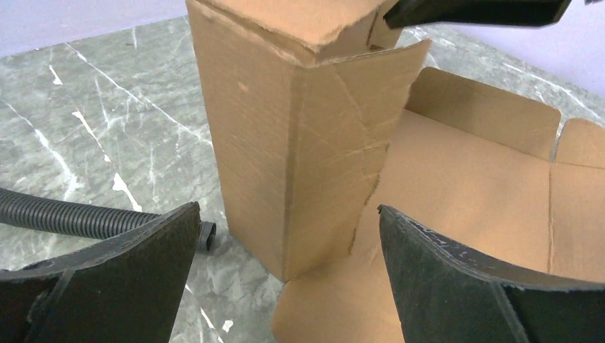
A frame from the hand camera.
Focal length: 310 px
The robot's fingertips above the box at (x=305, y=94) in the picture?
No.
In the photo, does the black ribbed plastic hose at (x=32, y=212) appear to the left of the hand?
yes
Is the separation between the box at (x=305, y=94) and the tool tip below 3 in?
yes
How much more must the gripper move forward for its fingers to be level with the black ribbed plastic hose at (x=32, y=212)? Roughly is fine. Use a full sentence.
The along-axis distance from the fingertips to the black ribbed plastic hose at (x=32, y=212) works out to 4 cm.
